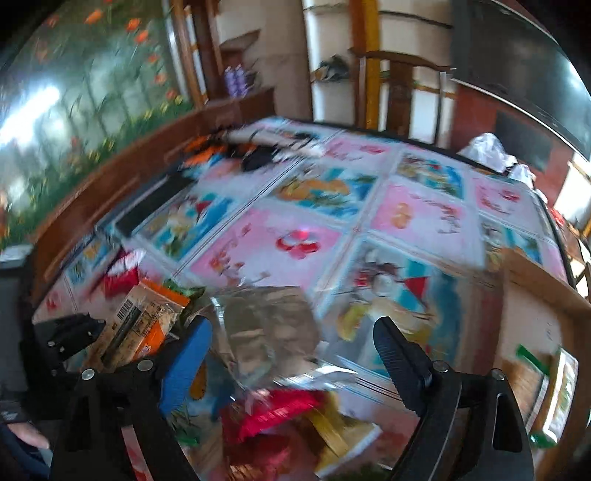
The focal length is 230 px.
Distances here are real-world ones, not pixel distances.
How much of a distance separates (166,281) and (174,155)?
1152 millimetres

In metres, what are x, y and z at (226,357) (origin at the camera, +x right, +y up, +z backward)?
(-0.038, -0.059, -0.118)

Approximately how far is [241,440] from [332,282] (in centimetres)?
15.3

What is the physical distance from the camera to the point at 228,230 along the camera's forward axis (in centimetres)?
27.0

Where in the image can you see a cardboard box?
(536, 307)

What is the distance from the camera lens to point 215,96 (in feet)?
4.03

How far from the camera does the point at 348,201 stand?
0.936 feet

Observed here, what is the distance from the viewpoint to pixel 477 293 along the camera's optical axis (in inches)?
6.91

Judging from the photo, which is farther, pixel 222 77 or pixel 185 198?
pixel 222 77

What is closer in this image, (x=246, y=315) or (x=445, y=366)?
(x=445, y=366)

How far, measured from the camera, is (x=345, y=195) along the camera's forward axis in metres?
0.29

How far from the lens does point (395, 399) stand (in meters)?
0.13

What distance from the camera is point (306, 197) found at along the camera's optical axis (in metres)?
0.30

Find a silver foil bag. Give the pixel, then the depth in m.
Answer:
(266,322), 0.135 m

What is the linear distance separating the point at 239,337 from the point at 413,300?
0.15 meters

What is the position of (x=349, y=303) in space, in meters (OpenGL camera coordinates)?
(0.050, -0.042, -0.191)

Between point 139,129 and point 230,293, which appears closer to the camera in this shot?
point 230,293

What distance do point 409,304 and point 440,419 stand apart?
0.15 meters

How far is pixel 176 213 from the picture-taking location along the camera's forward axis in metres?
0.31
